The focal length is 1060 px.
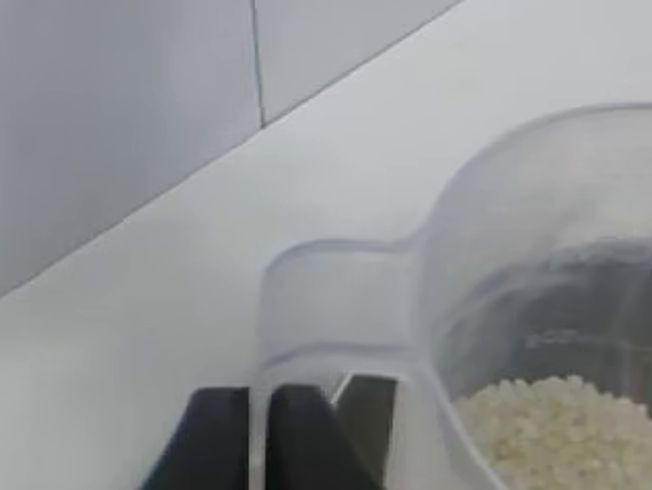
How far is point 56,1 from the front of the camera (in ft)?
1.420

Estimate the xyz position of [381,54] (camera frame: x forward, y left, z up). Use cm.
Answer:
(63.4, -3.3, 11.4)

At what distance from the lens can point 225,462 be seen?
99 millimetres

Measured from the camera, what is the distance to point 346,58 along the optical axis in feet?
1.996

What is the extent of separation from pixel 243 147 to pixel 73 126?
135 mm

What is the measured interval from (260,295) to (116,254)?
8.9cm

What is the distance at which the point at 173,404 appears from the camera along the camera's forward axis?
0.454 metres

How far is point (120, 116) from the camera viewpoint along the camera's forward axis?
49.1 cm

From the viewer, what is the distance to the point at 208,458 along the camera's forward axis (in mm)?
100

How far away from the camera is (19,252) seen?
48.5 cm

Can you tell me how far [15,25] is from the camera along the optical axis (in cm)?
42.3

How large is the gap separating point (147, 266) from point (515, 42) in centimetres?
26.9

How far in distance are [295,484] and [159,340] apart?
39.5 centimetres

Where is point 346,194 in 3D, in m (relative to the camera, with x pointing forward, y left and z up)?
(0.548, -0.010, 0.026)

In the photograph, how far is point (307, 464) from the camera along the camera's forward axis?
0.099 meters

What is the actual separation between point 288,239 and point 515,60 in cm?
19.3

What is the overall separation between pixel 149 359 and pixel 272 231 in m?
0.097

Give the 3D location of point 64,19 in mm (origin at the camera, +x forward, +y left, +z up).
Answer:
(441, 110, 95)
